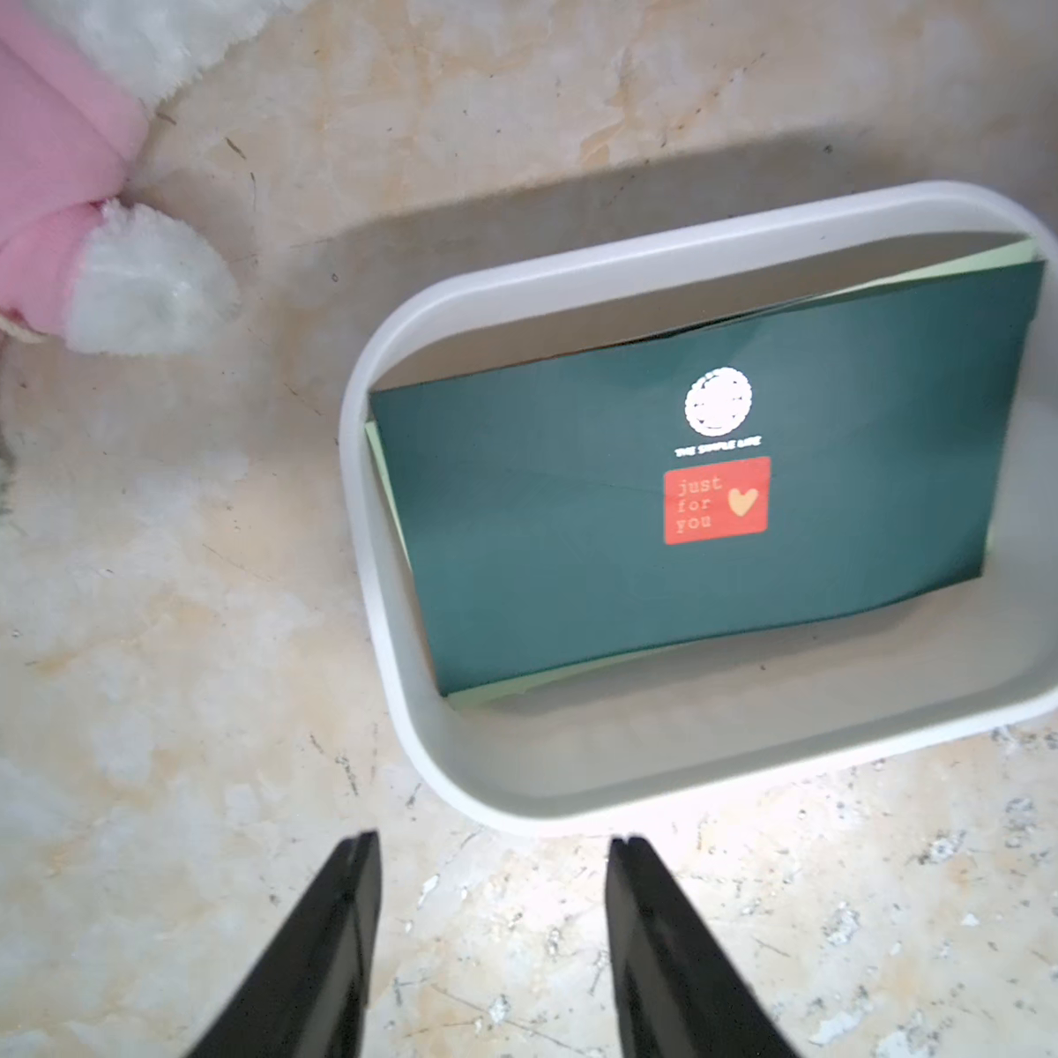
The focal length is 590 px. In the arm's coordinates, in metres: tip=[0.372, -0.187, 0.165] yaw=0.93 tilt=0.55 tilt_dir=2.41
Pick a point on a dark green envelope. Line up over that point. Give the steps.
Dark green envelope: at (691, 568)
Where the gripper would land: (486, 696)
Error right in the picture ≈ 0.074 m
Error up in the picture ≈ 0.046 m
Picture right, in the arm's axes = (cos(yaw), sin(yaw)) = (cos(0.93), sin(0.93)) = (0.598, 0.802)
Picture up, in the arm's axes = (-sin(yaw), cos(yaw)) = (-0.802, 0.598)
Move = error right × picture right + error up × picture up = 0.074 × (0.598, 0.802) + 0.046 × (-0.802, 0.598) = (0.007, 0.087) m
New position = tip + move = (0.372, -0.187) + (0.007, 0.087) = (0.379, -0.100) m
Length of the move = √(0.007² + 0.087²) = 0.087 m
Lined up already (within 0.02 m)? 0.087 ≥ 0.02, so no
